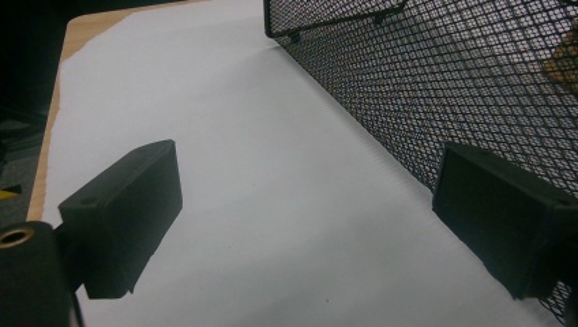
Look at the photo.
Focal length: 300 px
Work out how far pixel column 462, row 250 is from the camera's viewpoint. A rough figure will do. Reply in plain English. Looks like 149 mm.
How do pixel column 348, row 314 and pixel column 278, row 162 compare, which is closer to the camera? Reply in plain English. Pixel column 348, row 314 is nearer.
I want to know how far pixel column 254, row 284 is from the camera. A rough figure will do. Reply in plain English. About 138 mm.
